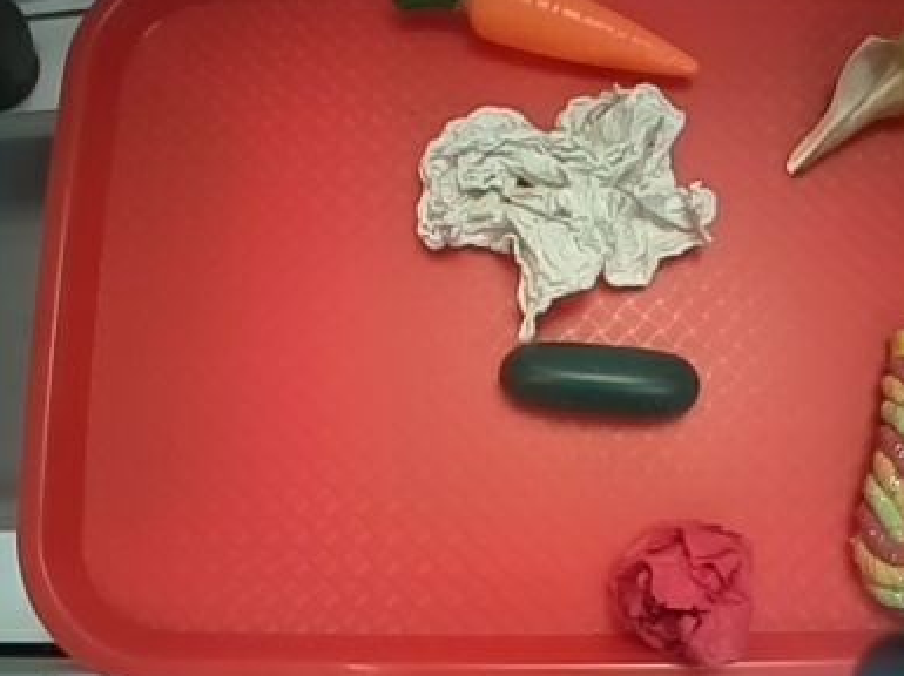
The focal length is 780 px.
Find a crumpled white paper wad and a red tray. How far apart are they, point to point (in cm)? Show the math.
Crumpled white paper wad: at (564, 191), depth ≈ 27.5 cm
Red tray: at (271, 447), depth ≈ 28.9 cm
Offset across the image ≈ 14.3 cm
Depth offset = 28.9 - 27.5 = 1.4 cm
Distance = sqrt(offset across the image^2 + depth offset^2) = sqrt(14.3^2 + 1.4^2) = 14.4 cm
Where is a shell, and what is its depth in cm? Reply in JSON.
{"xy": [881, 88], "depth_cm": 29.5}
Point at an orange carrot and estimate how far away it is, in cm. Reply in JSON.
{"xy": [552, 17], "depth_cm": 29.8}
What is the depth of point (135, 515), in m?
0.285
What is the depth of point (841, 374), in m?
0.295
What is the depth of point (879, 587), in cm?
27.8
